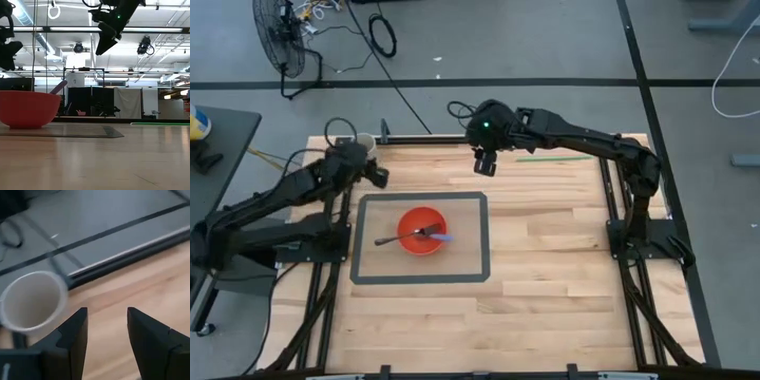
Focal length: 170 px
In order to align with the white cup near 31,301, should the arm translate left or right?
left
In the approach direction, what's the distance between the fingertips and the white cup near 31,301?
roughly 5.0 in
